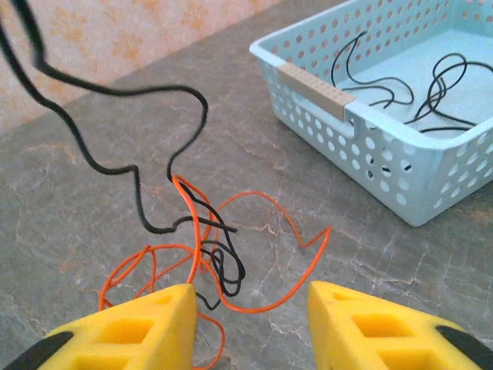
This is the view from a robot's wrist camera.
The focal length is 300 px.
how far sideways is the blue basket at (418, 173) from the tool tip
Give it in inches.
3.7 in right

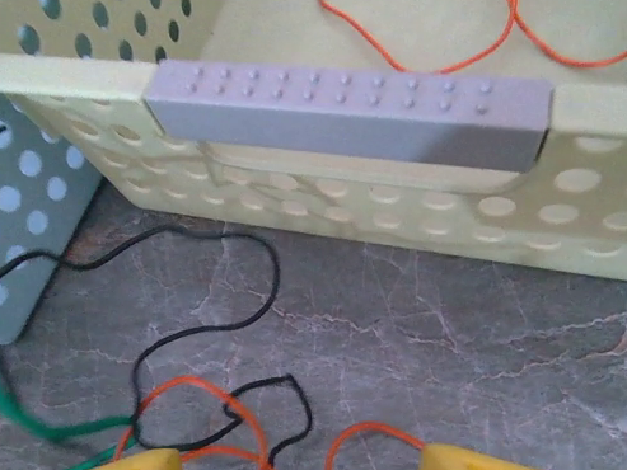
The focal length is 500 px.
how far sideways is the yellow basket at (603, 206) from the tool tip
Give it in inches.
2.7 in right

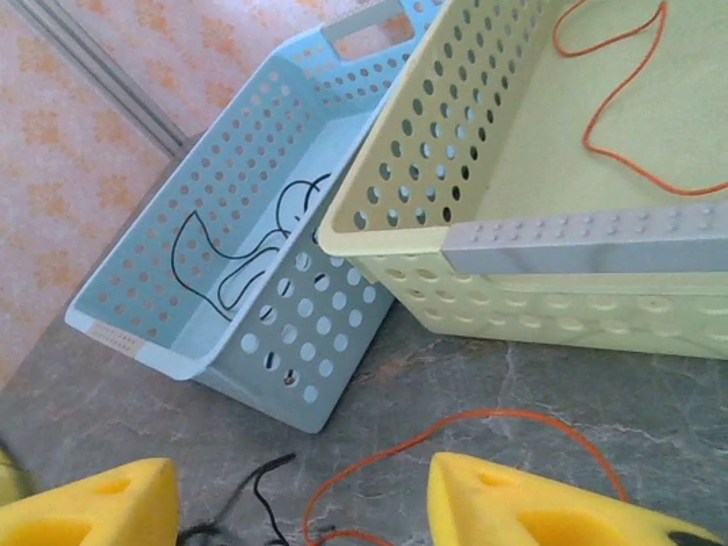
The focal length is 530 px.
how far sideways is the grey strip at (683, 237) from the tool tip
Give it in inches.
3.4 in right

